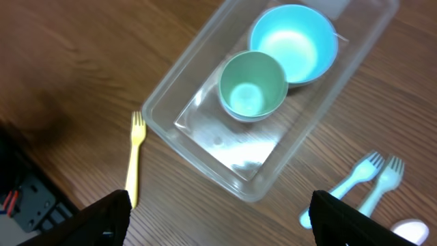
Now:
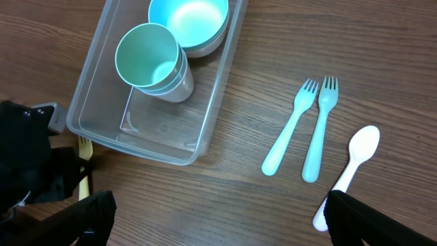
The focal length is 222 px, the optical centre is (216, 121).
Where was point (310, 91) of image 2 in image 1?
[374, 166]
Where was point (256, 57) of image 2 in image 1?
[332, 109]
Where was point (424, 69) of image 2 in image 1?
out of view
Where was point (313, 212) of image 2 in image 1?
out of view
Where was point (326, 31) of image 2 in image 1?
[410, 112]
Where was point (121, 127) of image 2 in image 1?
[176, 122]
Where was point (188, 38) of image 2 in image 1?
hidden
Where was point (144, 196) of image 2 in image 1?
[176, 197]
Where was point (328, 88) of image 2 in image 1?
[393, 169]
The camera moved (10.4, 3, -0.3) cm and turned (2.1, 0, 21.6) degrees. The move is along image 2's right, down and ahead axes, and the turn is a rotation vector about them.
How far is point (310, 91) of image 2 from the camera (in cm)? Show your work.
In image 1: (374, 166)
Lens distortion: small
Without the rotation = (374, 166) rotated by (-2.1, 0, -21.6) degrees = (381, 113)
Parallax in x = 381 - 310 = 71 px
Pixels from centre = 381 - 216 = 165 px
Depth = (focal length * move right - pixels from centre * move ahead) / parallax = (222 * 10.4 - 165 * (-0.3)) / 71 = (2308.8 - (-49.5)) / 71 = 2358.3 / 71 = 33.2 cm
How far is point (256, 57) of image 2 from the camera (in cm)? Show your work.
In image 1: (332, 109)
Lens distortion: small
Without the rotation = (332, 109) rotated by (-2.1, 0, -21.6) degrees = (320, 75)
Parallax in x = 320 - 256 = 64 px
Pixels from centre = 320 - 216 = 104 px
Depth = (focal length * move right - pixels from centre * move ahead) / parallax = (222 * 10.4 - 104 * (-0.3)) / 64 = (2308.8 - (-31.2)) / 64 = 2340 / 64 = 36.6 cm
